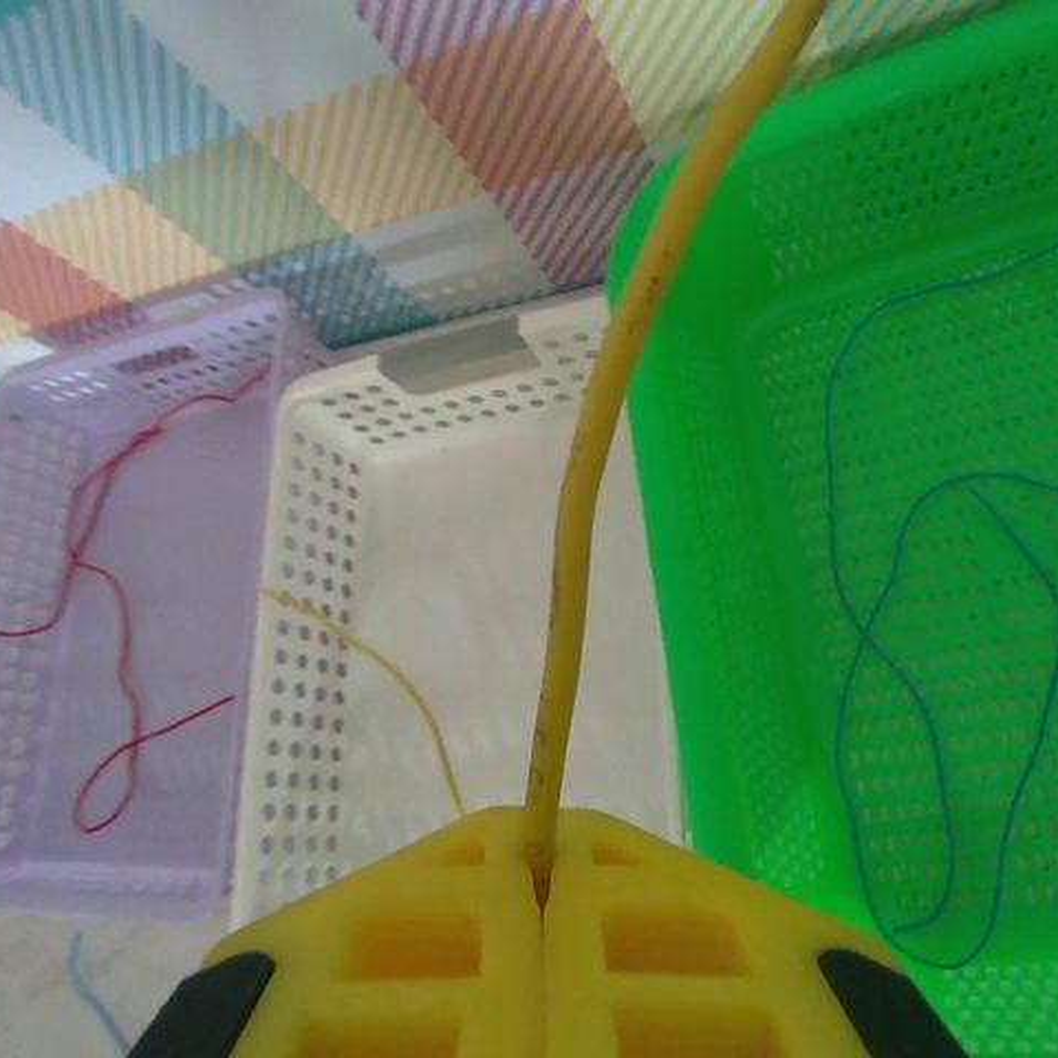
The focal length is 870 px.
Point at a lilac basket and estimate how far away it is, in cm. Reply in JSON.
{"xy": [25, 715], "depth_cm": 57.4}
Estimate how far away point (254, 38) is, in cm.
36.8
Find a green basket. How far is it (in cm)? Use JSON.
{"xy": [966, 258], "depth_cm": 40.8}
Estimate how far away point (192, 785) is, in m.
0.518
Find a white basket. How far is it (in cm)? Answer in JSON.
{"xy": [413, 497], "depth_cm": 50.8}
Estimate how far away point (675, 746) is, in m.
0.315
